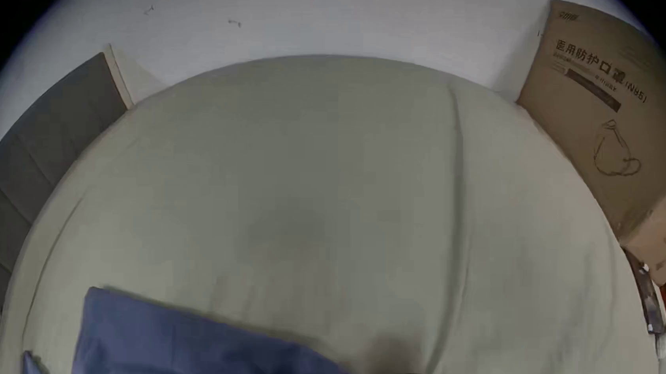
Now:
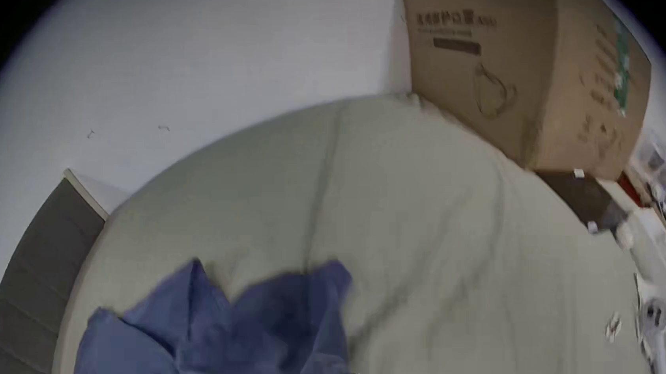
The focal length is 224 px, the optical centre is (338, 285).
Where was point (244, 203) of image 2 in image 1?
[337, 118]
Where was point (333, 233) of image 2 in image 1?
[493, 223]
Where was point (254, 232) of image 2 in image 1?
[359, 160]
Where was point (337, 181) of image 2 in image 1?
[480, 154]
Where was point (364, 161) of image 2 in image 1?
[504, 149]
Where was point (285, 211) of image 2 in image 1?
[412, 154]
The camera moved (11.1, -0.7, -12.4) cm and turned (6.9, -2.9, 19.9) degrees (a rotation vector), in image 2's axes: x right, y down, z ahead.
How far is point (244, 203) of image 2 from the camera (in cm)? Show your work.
Same point in image 1: (337, 118)
Lens distortion: too large to triangulate
Depth: about 34.4 cm
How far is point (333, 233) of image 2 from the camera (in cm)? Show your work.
Same point in image 1: (493, 223)
Lens distortion: too large to triangulate
Depth: about 26.7 cm
